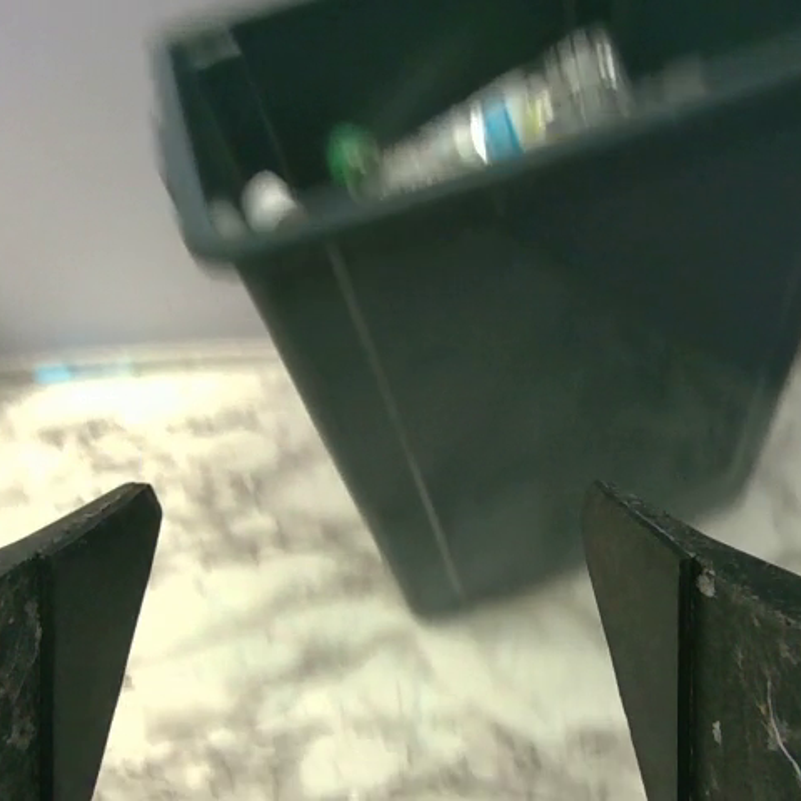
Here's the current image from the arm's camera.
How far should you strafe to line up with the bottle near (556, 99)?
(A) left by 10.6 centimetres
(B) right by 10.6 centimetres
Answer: (B) right by 10.6 centimetres
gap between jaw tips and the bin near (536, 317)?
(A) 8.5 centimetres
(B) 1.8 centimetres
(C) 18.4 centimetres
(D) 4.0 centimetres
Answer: (C) 18.4 centimetres
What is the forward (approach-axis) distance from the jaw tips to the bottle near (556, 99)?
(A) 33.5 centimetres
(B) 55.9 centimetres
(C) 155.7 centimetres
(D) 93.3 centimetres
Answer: (A) 33.5 centimetres
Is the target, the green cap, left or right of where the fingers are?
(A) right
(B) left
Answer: (B) left
